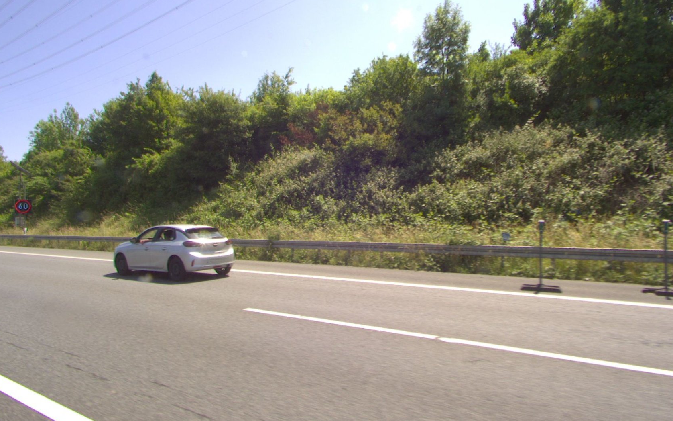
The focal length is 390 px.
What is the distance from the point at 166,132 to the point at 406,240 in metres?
27.5

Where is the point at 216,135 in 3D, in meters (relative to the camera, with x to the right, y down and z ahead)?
(-8.60, -5.12, 28.48)

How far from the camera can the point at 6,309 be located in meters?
6.98

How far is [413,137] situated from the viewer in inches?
865

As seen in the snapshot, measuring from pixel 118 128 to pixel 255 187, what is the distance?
17259 millimetres

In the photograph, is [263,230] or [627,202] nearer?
[627,202]

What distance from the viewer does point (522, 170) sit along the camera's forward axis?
16.3 metres

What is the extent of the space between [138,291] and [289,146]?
62.3 ft

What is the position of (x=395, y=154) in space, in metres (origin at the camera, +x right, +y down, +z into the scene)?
(3.19, -2.84, 21.09)

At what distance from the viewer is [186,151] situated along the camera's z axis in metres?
28.5

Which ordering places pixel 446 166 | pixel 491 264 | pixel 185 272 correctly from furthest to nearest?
pixel 446 166, pixel 491 264, pixel 185 272

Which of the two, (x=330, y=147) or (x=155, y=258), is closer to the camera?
(x=155, y=258)

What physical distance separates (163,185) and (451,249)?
24408 millimetres

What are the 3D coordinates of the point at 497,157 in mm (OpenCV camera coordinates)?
(7491, -2377, 18276)

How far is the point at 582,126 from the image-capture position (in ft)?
57.8

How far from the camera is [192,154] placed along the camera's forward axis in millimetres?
28889

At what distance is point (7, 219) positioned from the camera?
38.3m

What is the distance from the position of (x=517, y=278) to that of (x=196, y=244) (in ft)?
28.0

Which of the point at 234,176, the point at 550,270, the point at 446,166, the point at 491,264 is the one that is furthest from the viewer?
the point at 234,176

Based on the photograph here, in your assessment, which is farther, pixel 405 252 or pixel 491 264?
pixel 405 252

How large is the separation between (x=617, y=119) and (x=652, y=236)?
29.7 feet

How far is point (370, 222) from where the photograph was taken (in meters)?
16.6

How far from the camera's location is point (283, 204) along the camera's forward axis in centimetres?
2109
